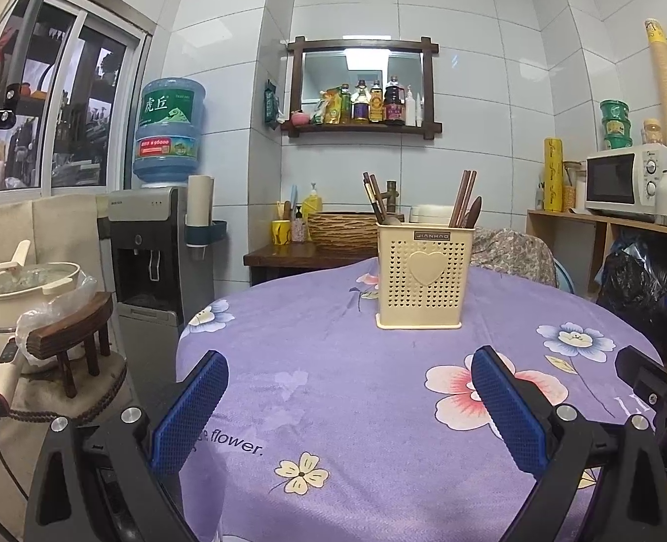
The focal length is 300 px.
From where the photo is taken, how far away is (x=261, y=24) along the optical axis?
3.026 ft

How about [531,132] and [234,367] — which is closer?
[234,367]

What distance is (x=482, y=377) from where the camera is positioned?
0.098 metres

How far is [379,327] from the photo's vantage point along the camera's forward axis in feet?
1.459

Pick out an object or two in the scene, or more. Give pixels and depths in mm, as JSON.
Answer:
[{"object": "round desk", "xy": [329, 378], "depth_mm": 316}]

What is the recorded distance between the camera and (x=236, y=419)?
9.43 inches

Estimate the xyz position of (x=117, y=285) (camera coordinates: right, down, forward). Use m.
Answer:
(-0.808, 0.058, 0.923)

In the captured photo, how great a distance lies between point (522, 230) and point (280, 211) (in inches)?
48.88

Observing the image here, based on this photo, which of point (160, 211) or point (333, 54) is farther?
point (333, 54)

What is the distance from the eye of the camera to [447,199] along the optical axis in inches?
54.20

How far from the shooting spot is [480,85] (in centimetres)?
121.4

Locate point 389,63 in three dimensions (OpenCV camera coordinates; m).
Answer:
(0.269, -1.053, 1.262)

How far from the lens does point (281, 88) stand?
1.295 meters

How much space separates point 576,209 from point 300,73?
1476mm

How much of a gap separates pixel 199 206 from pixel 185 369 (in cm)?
70.5

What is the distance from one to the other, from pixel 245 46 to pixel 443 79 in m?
0.964

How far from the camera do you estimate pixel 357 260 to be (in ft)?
3.331

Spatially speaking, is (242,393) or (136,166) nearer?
(242,393)
